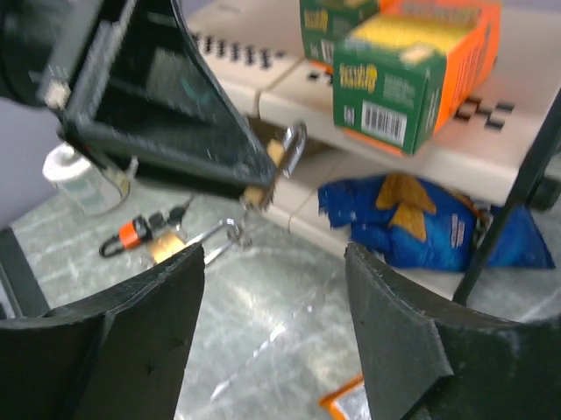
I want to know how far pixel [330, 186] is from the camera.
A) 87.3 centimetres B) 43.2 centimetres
B
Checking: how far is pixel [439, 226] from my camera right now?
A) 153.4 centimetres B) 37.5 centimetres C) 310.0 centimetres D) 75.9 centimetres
B
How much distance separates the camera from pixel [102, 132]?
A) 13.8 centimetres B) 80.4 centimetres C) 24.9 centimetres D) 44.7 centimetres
A
